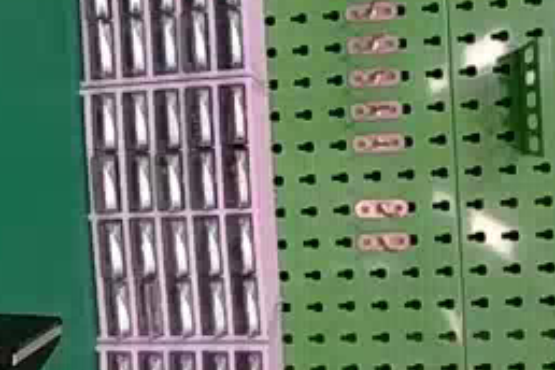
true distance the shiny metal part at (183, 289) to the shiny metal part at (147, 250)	68 mm
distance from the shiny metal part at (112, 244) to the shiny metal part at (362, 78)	425 mm
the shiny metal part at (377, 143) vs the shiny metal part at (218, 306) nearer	The shiny metal part at (218, 306)
